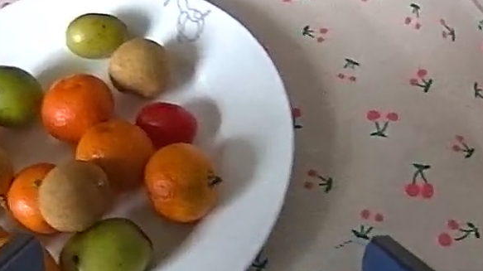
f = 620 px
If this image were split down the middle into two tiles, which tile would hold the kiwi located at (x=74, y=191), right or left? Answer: left
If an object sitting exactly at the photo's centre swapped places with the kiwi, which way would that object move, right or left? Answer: left
